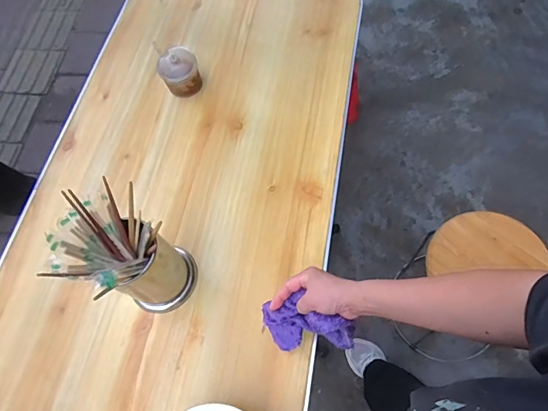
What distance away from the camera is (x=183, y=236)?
0.738m

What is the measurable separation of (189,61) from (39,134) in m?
1.663

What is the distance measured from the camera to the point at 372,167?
1552 millimetres

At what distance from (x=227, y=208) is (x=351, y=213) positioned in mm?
804

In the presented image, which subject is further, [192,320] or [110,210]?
[192,320]

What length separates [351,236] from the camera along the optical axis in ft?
4.634

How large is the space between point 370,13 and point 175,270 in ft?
5.725

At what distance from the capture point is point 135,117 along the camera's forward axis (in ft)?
2.859

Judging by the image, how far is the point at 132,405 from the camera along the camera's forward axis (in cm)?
63.3

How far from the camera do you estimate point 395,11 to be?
1.898 m

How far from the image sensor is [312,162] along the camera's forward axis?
30.37 inches

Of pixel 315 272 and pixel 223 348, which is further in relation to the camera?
pixel 223 348

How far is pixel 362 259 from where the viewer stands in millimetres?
1378

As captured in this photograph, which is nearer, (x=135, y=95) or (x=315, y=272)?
(x=315, y=272)

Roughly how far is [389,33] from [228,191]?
4.805 ft

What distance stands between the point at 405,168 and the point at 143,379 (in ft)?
3.996

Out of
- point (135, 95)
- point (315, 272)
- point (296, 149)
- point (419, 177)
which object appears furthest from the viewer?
point (419, 177)

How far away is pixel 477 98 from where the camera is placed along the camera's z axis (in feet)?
5.309

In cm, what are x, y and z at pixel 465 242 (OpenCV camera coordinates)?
(46.1, 8.9, 92.9)

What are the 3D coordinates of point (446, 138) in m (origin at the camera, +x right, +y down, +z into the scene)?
(0.694, -0.270, 1.564)

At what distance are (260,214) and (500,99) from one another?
1409 millimetres

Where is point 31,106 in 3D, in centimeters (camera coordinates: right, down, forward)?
(-127.3, -52.3, 221.2)

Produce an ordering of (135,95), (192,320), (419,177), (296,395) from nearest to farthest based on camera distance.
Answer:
1. (296,395)
2. (192,320)
3. (135,95)
4. (419,177)
